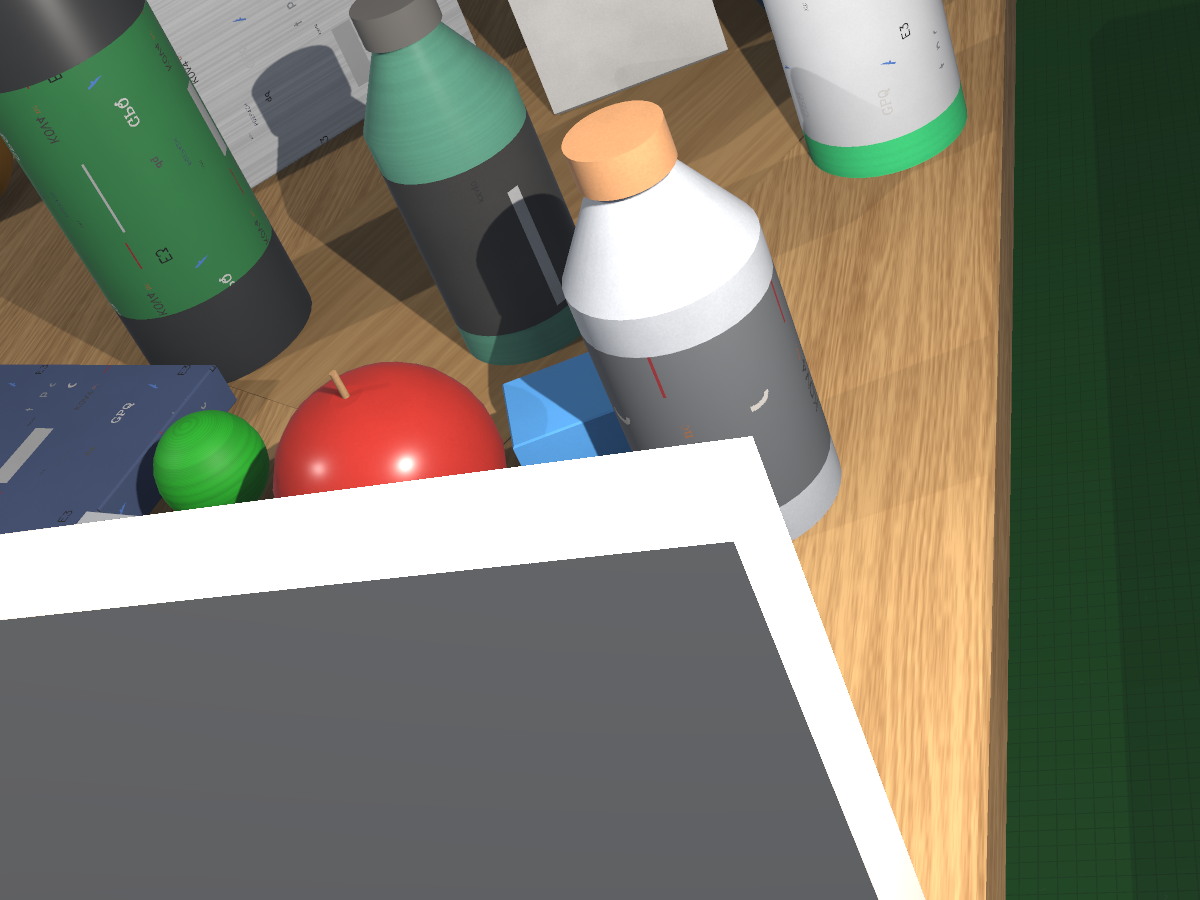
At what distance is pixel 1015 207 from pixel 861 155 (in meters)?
1.58

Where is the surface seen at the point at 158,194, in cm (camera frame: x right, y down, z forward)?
(-17.5, -10.1, 65.6)

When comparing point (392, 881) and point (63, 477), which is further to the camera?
point (63, 477)

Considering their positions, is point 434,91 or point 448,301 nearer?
point 434,91

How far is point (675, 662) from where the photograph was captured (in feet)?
0.76

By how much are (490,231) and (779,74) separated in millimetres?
206

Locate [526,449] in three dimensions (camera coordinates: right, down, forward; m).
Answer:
(-0.024, 0.000, 0.546)

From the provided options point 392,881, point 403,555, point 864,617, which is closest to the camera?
point 403,555

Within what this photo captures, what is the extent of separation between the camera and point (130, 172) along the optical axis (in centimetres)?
64.7

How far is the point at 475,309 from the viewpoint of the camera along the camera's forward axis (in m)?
0.63

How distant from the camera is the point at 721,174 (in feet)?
2.30

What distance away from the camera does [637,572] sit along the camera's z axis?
0.720 ft

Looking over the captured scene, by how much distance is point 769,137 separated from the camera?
71.0 centimetres

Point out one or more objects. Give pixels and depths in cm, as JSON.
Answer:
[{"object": "ball", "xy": [210, 461], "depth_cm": 60.5}]

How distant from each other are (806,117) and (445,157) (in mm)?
159

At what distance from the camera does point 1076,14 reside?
2.47m

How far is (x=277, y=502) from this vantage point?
0.827 ft

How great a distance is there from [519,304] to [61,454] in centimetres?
20.1
